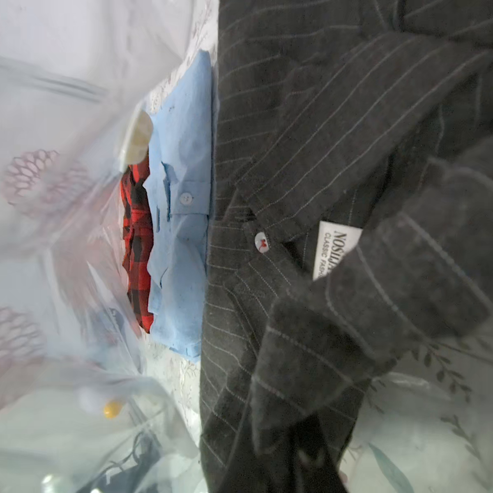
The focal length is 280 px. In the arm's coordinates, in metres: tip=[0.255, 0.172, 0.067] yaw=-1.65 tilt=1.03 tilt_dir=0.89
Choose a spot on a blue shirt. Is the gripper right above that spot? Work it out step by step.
Blue shirt: pixel (180, 142)
Spot straight below the gripper: (384, 360)
Offset right in the picture ≈ -0.213 m
Offset up in the picture ≈ 0.155 m
Picture right, in the arm's axes = (cos(yaw), sin(yaw)) = (cos(-1.65), sin(-1.65)) = (-0.079, -0.997)
Picture up, in the arm's axes = (-sin(yaw), cos(yaw)) = (0.997, -0.079)
Move = offset right × picture right + offset up × picture up = -0.213 × (-0.079, -0.997) + 0.155 × (0.997, -0.079) = (0.171, 0.200) m
Target = tip + move = (0.255, 0.172) + (0.171, 0.200) = (0.426, 0.372) m
Length of the move = √(0.171² + 0.200²) = 0.263 m
Lined up (within 0.02 m)? 0.263 ≥ 0.02, so no
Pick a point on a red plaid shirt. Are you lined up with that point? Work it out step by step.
Red plaid shirt: pixel (137, 226)
Spot straight below the gripper: (384, 360)
Offset right in the picture ≈ -0.406 m
Offset up in the picture ≈ 0.085 m
Picture right, in the arm's axes = (cos(yaw), sin(yaw)) = (cos(-1.65), sin(-1.65)) = (-0.079, -0.997)
Picture up, in the arm's axes = (-sin(yaw), cos(yaw)) = (0.997, -0.079)
Move = offset right × picture right + offset up × picture up = -0.406 × (-0.079, -0.997) + 0.085 × (0.997, -0.079) = (0.117, 0.398) m
Target = tip + move = (0.255, 0.172) + (0.117, 0.398) = (0.372, 0.570) m
Length of the move = √(0.117² + 0.398²) = 0.415 m
Lined up (within 0.02 m)? 0.415 ≥ 0.02, so no
